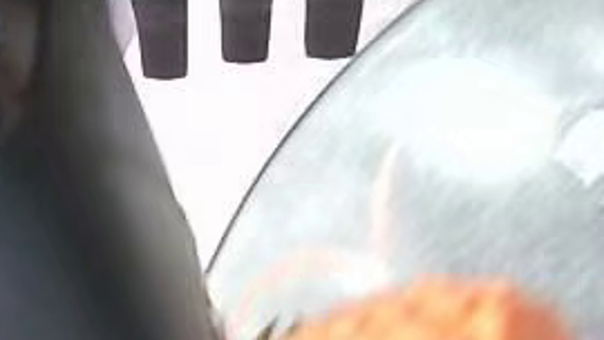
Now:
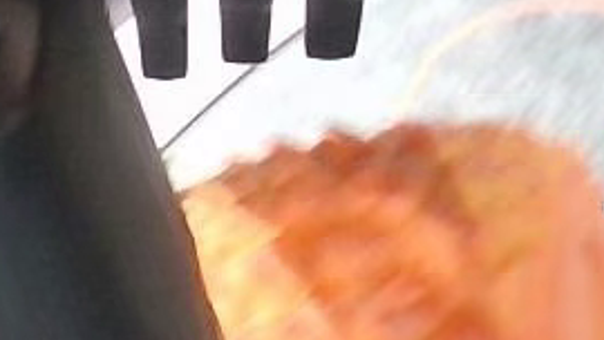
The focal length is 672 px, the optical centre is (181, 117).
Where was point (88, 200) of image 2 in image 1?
on the gripper
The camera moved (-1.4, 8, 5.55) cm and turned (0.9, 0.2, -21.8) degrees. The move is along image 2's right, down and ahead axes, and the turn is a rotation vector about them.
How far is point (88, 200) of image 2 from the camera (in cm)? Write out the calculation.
Match in image 1: it moves with the camera, so can't triangulate
Depth by eye ~ 5.6 cm
